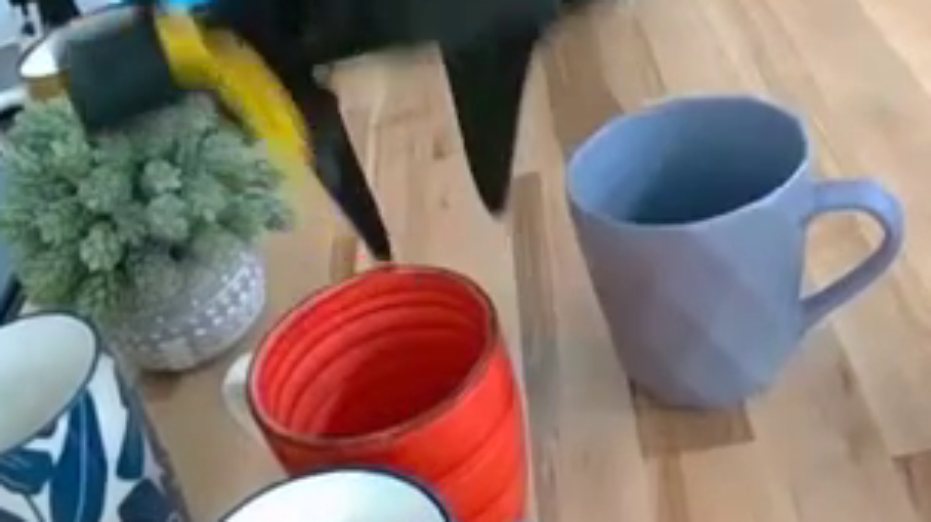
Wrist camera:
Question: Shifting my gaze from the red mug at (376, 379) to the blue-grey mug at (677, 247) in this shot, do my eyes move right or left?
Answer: right

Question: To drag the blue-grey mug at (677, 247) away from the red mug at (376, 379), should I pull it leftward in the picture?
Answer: no

